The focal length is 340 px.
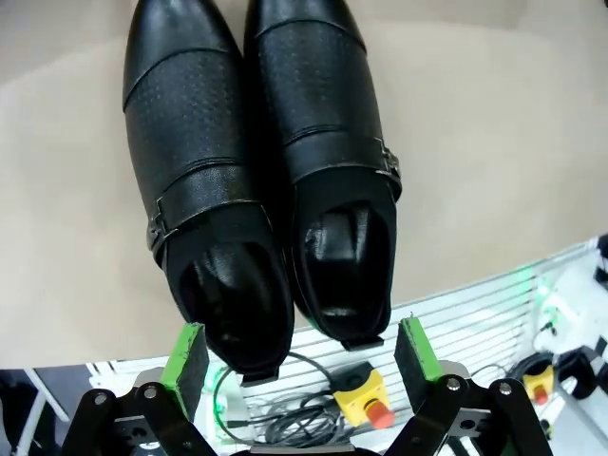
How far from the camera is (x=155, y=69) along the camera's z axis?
0.17m

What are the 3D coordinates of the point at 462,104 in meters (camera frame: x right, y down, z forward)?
(0.139, -0.113, 0.267)

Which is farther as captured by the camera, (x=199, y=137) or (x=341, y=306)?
(x=341, y=306)

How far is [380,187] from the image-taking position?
17.7cm

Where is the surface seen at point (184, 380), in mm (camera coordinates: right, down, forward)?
(-41, 50, 106)

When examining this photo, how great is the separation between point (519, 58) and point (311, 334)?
445 millimetres

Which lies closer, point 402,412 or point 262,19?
point 262,19

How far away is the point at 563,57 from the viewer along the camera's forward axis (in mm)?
268

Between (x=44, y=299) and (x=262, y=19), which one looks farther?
(x=44, y=299)

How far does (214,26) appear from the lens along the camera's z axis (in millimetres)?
175

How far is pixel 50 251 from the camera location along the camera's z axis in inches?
9.34

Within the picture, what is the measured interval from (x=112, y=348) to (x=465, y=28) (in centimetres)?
43.6

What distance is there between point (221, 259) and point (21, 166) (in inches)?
7.74

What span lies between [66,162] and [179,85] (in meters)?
0.12

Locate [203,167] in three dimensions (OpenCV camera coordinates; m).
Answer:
(-0.050, -0.033, 0.167)

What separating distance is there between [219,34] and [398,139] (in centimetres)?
16.1

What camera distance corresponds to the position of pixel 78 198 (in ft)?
0.75

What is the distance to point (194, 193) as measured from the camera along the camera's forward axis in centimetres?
16.7

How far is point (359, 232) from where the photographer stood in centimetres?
19.4

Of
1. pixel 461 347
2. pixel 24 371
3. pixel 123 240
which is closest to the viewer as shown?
pixel 123 240

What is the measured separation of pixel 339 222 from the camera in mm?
189

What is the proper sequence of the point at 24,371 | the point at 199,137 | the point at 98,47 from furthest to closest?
the point at 24,371
the point at 98,47
the point at 199,137

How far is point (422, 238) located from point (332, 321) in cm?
14.7
